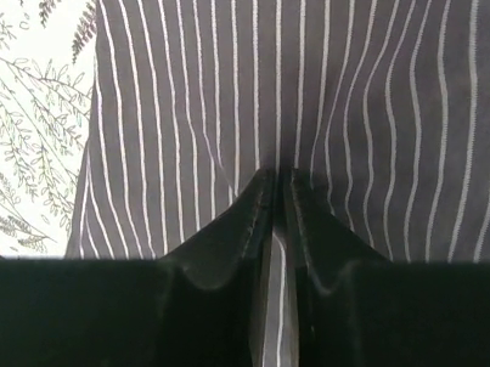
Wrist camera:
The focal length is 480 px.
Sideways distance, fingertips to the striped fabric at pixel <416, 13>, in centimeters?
Right by 3.7 centimeters.
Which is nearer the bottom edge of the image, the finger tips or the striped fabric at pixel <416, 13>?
The finger tips.
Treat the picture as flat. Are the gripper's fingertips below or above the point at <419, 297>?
Above.
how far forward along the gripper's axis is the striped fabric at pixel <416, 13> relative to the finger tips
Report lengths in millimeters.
22 millimeters.
